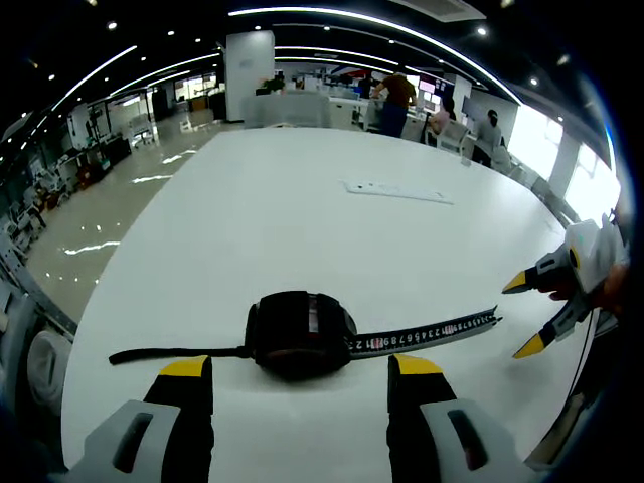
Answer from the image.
From the camera's point of view, is the spot at pixel (246,91) or the black tape measure case at pixel (300,332) farther away?
The spot at pixel (246,91)
Would you say the spot at pixel (366,218) is behind the spot at pixel (320,312), depth-wise, from the camera's view? Return a boolean.
True
Find the distance between the spot at pixel (318,424) and the camera. Say it as you would aloud.
Fifteen centimetres
Not the pixel distance, the real one: how far is the spot at pixel (131,185) from the black tape measure case at pixel (300,332)? Say it as you would aloud.
Three hundred forty-one centimetres
Give me the depth of the spot at pixel (131,185). Say it as you would aloud.
Two hundred fourteen centimetres
What's the camera's distance to the spot at pixel (230,96)? Say it as you would aloud.
Four hundred three centimetres
how far away is the spot at pixel (324,91) from the camera in this shot
Say it as you would aloud.
Four hundred twenty-four centimetres
